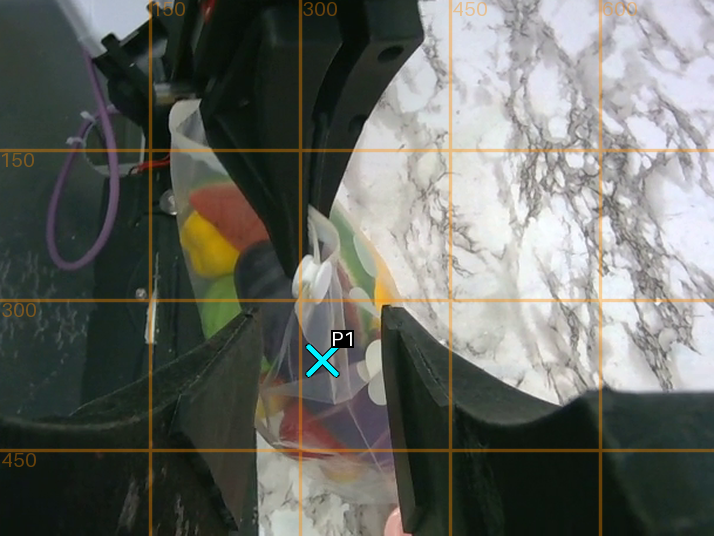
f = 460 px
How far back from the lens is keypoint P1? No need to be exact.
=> about 8 inches
